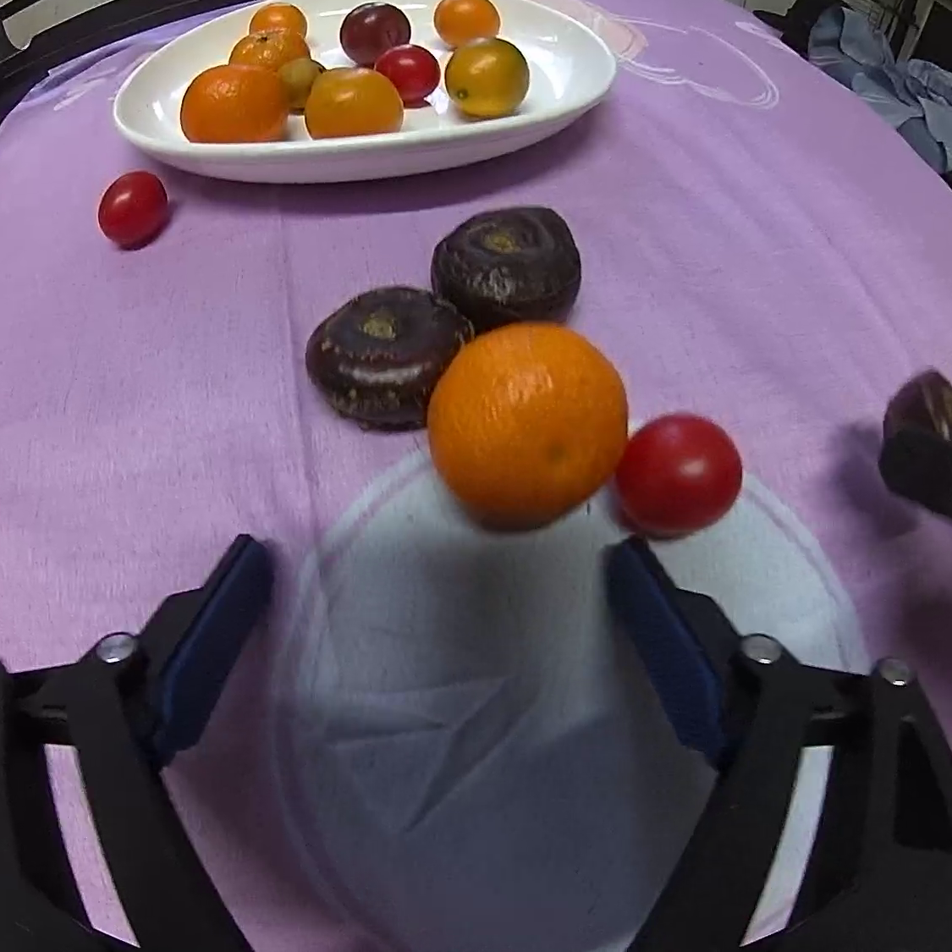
will need to grip the orange at [528, 415], how wide is it
a) 21 millimeters
b) 42 millimeters
c) 5 millimeters
d) 11 millimeters
Answer: b) 42 millimeters
What's the distance to the white plate from the camera position?
a) 376 millimeters
b) 620 millimeters
c) 139 millimeters
d) 228 millimeters
Answer: d) 228 millimeters
The red tomato at [679, 476] — depth?
a) 105 millimeters
b) 69 millimeters
c) 30 millimeters
d) 46 millimeters
Answer: a) 105 millimeters
